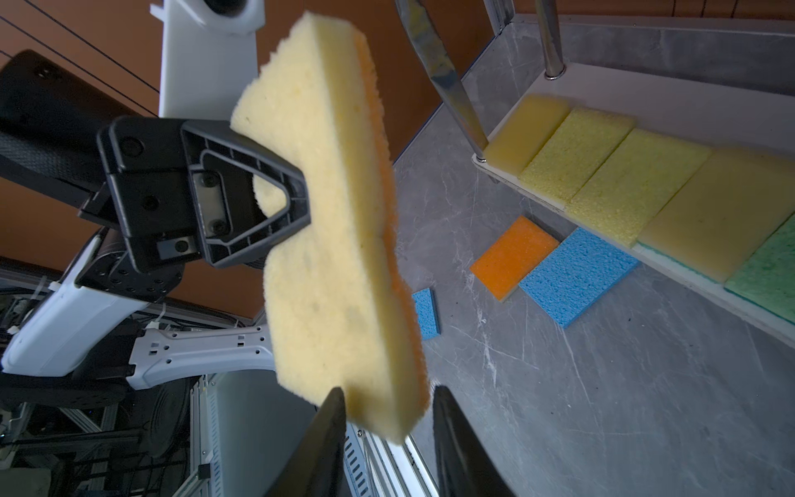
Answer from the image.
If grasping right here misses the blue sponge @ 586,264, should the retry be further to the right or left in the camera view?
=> right
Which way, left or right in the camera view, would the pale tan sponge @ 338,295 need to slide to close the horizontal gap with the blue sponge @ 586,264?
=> right
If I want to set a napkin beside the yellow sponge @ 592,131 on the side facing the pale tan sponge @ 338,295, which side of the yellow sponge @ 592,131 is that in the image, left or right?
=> left
